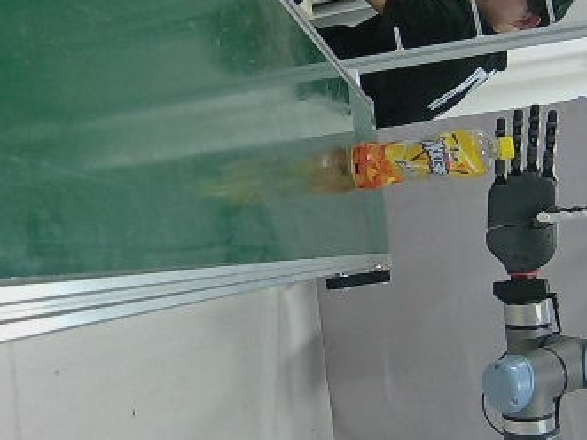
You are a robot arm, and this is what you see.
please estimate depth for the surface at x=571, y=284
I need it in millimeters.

1635 mm

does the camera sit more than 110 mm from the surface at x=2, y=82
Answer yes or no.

yes

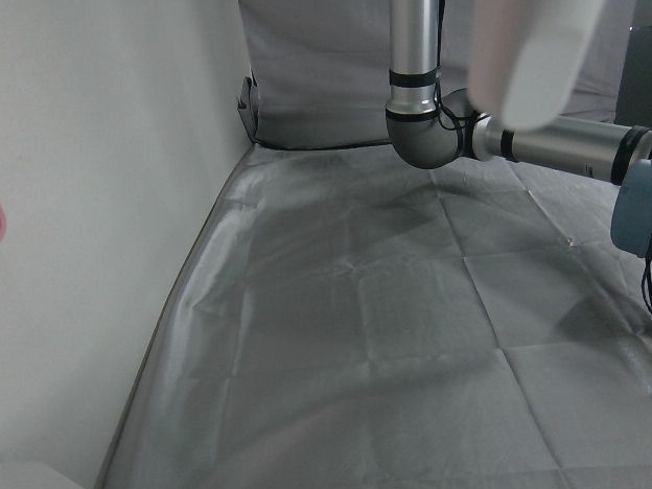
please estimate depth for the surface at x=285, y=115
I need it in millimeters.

1264 mm

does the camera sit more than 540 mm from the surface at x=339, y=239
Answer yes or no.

yes

